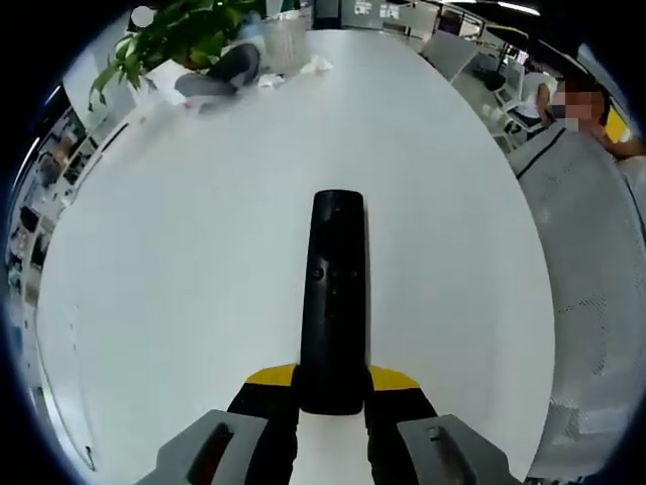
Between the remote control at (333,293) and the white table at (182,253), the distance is 13.6 centimetres.
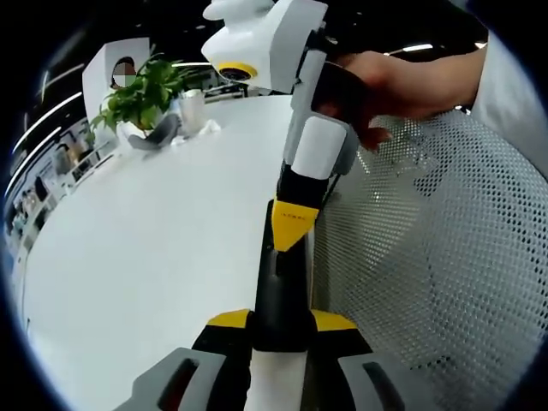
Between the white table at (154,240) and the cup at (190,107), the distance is 42.7 centimetres.
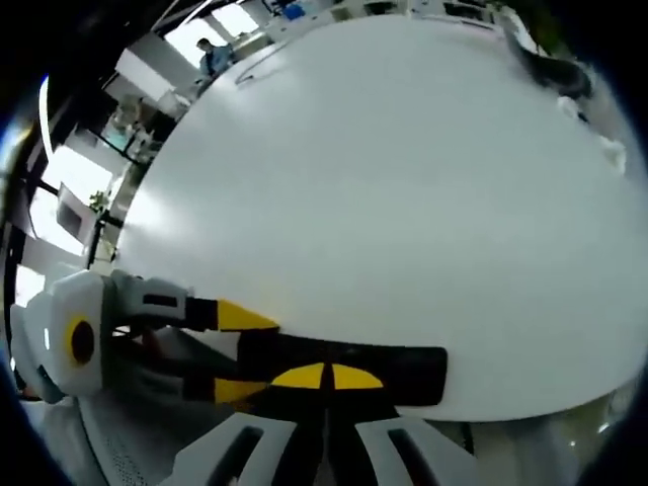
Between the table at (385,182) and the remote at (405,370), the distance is 13.7 centimetres.
